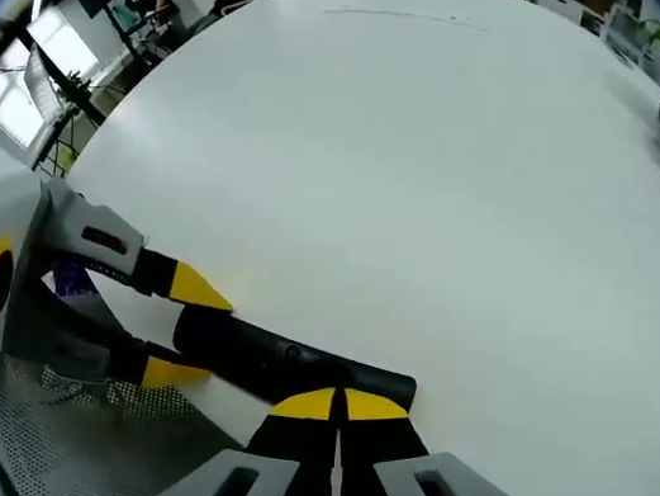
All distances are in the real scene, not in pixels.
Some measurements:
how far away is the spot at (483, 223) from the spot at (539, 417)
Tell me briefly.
I'd say 5.2 inches.
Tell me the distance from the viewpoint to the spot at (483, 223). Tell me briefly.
That's 6.0 inches.
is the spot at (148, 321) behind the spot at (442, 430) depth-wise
yes
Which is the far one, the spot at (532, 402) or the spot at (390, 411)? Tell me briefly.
That would be the spot at (532, 402).
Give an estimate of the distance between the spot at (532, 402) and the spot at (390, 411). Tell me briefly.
Best guess: 4.2 inches.
